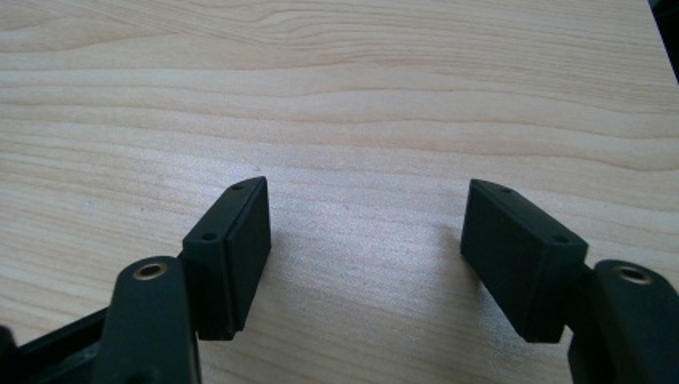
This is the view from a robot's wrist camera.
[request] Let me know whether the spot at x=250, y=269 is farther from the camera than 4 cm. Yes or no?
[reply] yes
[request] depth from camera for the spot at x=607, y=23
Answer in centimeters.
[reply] approx. 16.4 cm
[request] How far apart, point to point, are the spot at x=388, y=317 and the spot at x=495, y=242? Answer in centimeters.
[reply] approx. 3.8 cm
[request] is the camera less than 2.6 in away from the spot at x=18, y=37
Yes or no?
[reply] no
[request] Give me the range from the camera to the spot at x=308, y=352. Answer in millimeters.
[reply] approx. 95 mm
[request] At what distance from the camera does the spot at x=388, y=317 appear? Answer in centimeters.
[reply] approx. 9.9 cm
